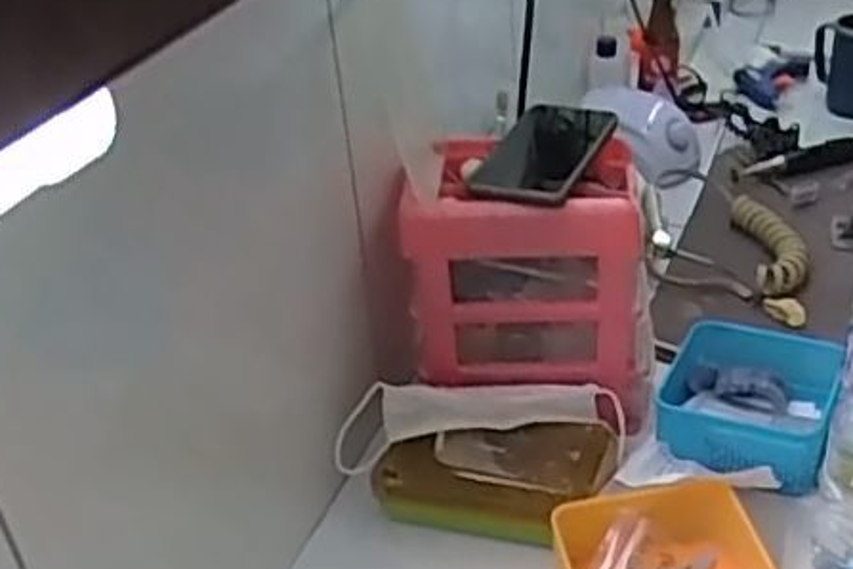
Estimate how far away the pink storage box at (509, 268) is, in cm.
90.0
